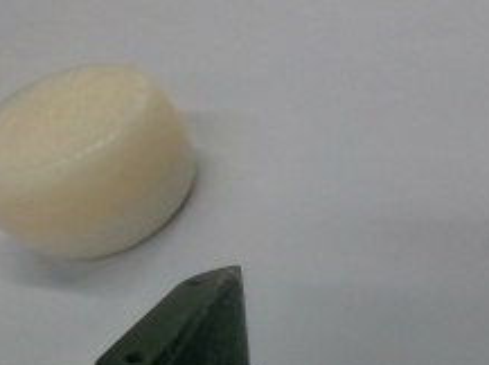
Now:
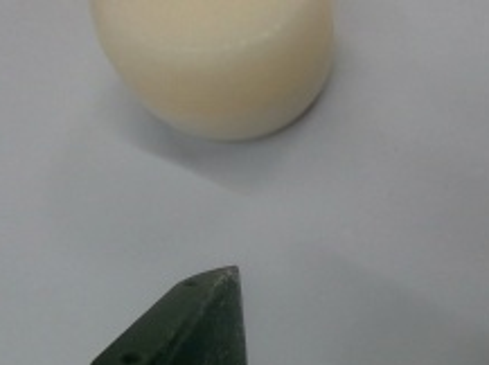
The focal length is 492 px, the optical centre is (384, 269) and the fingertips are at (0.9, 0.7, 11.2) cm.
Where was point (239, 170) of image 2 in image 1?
[117, 278]
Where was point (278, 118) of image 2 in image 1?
[148, 220]
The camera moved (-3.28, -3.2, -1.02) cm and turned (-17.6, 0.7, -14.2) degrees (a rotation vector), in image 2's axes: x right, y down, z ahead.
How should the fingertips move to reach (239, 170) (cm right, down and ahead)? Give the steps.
In image 1: (117, 278)
Lens distortion: small
With the camera's turn undone = (117, 278) rotated by (17.6, -0.7, 14.2) degrees = (117, 50)
Shift in x = 117 − 239 = -122 px
Pixels from centre = 117 − 384 = -267 px
Depth = (focal length × move right − pixels from centre × move ahead) ÷ shift = (492 × (-3.28) − (-267) × (-1.02)) ÷ (-122) = (-1613.76 − 272.34) ÷ (-122) = -1886.1 ÷ (-122) = 15.5 cm
Right of the camera = (x − centre x) × depth ÷ focal length = (239 − 384) × 15.5 ÷ 492 = -4.6 cm
Down from the camera = (y − centre y) × depth ÷ focal length = (170 − 269) × 15.5 ÷ 492 = -3.1 cm
Offset = (right, down, depth) − fingertips = (-4.6, -3.1, 15.5) − (0.9, 0.7, 11.2) = (-5.5, -3.8, 4.3) cm
Between the fingers? no
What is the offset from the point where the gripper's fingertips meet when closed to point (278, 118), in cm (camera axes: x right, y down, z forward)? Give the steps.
In image 1: (148, 220)
Lens distortion: small
With the camera's turn undone = (148, 220) rotated by (17.6, -0.7, 14.2) degrees = (157, -9)
Shift in y = -9 − 118 = -127 px
Pixels from centre = -9 − 269 = -278 px
Depth = (focal length × move down − pixels from centre × move ahead) ÷ shift = (492 × (-3.2) − (-278) × (-1.02)) ÷ (-127) = (-1574.4 − 283.56) ÷ (-127) = -1857.96 ÷ (-127) = 14.6 cm
Right of the camera = (x − centre x) × depth ÷ focal length = (278 − 384) × 14.6 ÷ 492 = -3.1 cm
Down from the camera = (y − centre y) × depth ÷ focal length = (118 − 269) × 14.6 ÷ 492 = -4.5 cm
Offset = (right, down, depth) − fingertips = (-3.1, -4.5, 14.6) − (0.9, 0.7, 11.2) = (-4.0, -5.2, 3.4) cm
Between the fingers? no
